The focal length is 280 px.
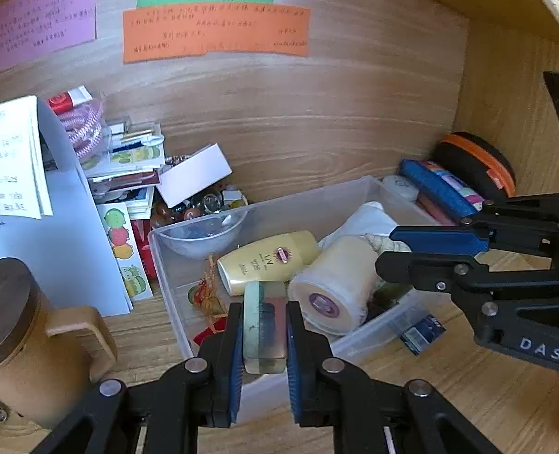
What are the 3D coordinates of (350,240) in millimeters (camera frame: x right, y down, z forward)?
(60, 11, 235)

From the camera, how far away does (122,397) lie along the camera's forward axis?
0.189 ft

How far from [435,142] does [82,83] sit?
1.796 ft

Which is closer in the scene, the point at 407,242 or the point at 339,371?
the point at 339,371

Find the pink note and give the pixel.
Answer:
(40,27)

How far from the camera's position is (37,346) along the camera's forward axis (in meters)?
0.105

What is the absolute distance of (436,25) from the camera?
0.312 m

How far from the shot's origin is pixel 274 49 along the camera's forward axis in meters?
0.281

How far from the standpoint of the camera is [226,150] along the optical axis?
0.332 m

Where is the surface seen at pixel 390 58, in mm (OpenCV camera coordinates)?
(162, -244, 333)

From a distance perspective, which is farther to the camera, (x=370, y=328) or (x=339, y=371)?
(x=370, y=328)

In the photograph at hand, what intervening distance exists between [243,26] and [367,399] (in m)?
0.332

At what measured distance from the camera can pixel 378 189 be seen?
1.042 ft

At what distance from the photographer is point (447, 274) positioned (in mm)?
115

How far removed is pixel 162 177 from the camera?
0.250 m

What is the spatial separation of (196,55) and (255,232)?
0.203 m

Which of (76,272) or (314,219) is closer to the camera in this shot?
(76,272)

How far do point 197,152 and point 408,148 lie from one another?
1.172 ft
